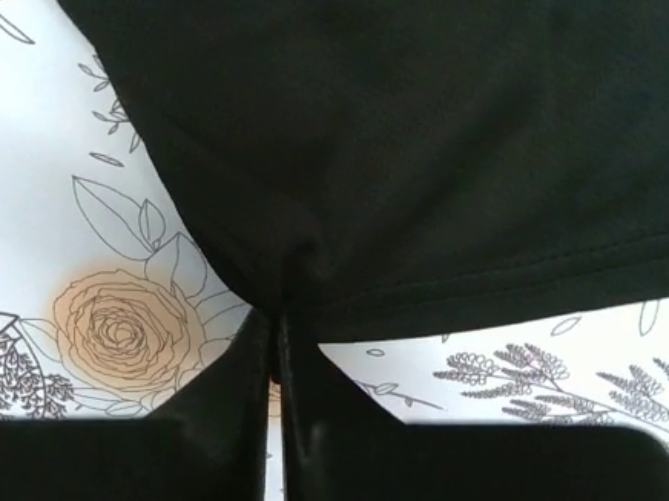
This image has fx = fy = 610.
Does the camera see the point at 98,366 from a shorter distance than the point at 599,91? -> No.
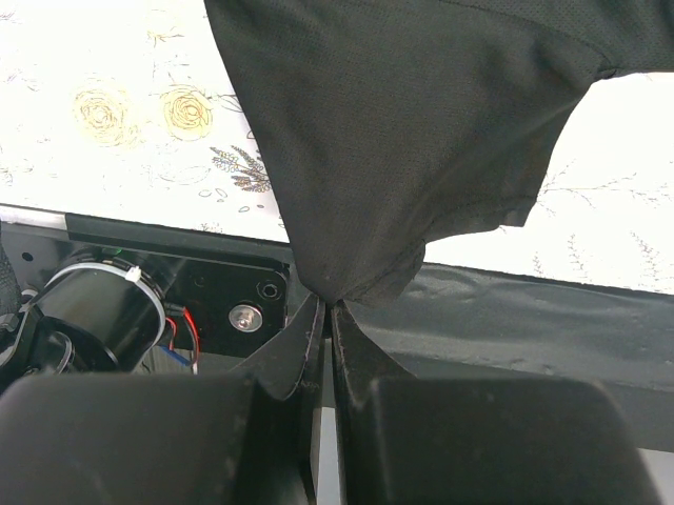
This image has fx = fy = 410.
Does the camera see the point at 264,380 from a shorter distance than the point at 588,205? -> Yes.
